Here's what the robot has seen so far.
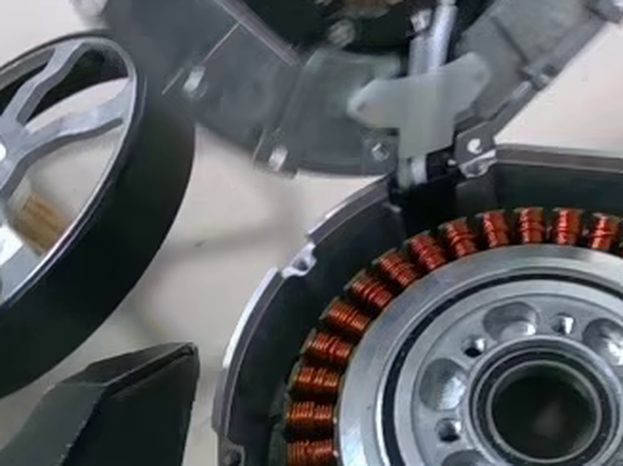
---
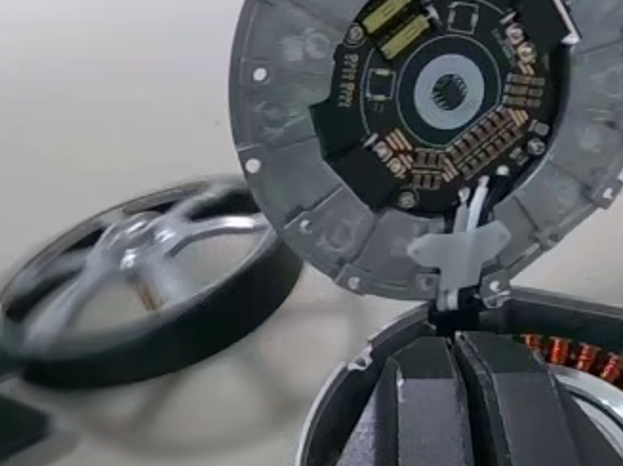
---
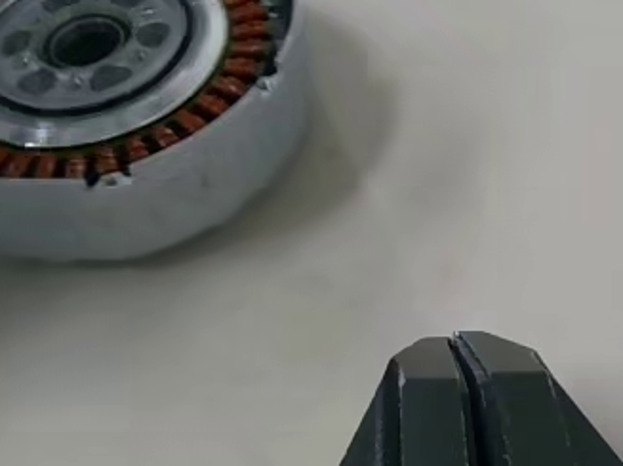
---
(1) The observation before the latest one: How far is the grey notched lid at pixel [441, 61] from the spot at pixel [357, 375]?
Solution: 68 millimeters
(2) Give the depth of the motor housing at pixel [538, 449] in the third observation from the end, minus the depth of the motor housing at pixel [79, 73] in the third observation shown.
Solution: -52 millimeters
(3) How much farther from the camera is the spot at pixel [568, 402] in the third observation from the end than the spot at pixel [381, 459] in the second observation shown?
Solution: 43 millimeters
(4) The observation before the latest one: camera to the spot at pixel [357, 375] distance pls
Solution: 155 millimeters
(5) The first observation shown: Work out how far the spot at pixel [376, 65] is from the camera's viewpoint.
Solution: 120 millimeters
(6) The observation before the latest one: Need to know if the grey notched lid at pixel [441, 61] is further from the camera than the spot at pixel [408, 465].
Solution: yep
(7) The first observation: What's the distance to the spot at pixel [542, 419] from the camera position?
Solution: 115 millimeters
